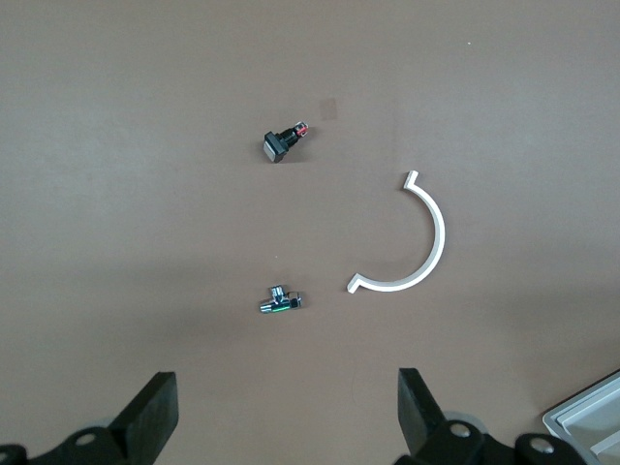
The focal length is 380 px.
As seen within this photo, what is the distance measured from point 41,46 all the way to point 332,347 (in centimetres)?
60.3

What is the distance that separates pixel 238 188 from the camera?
1.784 feet

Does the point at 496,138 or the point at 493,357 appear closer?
the point at 496,138

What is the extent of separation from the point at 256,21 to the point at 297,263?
34.5cm

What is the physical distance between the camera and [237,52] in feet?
1.71

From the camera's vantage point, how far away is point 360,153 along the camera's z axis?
1.756 feet

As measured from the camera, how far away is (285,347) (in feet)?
1.87

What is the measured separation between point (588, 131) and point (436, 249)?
0.27m

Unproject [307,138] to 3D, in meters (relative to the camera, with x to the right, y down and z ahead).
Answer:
(-0.008, -0.140, 0.534)

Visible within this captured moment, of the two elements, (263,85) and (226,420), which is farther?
(226,420)

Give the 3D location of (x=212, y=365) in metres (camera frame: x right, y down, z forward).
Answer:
(-0.154, 0.198, 0.575)

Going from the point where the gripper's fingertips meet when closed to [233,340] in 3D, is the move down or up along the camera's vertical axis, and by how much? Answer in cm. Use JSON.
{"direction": "down", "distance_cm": 9.6}

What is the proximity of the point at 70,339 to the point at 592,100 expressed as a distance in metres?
0.84

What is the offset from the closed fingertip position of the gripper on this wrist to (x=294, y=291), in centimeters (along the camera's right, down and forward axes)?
(-1.6, 1.9, 39.5)

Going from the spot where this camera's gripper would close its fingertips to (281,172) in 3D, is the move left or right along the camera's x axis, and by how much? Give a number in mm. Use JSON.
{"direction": "left", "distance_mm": 35}

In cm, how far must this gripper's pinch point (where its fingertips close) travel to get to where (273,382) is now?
44.5

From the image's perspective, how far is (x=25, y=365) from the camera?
58.0cm

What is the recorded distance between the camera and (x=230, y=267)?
21.93 inches

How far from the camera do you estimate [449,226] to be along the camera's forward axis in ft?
1.79

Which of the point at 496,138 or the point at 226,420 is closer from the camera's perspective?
the point at 496,138

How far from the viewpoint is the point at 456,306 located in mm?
557

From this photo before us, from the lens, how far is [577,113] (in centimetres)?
52.3

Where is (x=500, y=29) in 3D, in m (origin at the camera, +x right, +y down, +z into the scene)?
(0.259, -0.286, 0.514)

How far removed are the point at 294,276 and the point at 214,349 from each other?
6.61 inches

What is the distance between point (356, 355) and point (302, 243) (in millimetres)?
188
